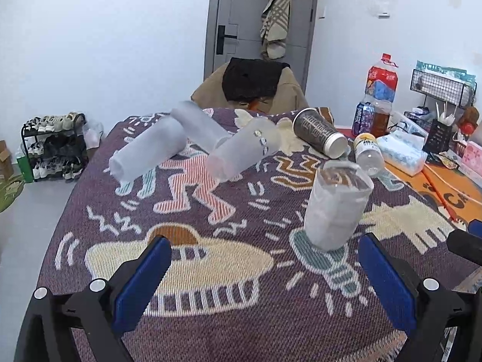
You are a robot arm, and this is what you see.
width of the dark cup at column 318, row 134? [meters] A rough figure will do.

0.07 m

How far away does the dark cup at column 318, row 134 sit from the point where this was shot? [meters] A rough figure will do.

Approximately 0.54 m.

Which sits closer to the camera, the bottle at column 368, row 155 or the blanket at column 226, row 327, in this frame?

The nearer one is the blanket.

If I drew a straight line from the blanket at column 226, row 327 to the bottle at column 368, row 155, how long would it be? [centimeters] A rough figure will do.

42 cm or so.

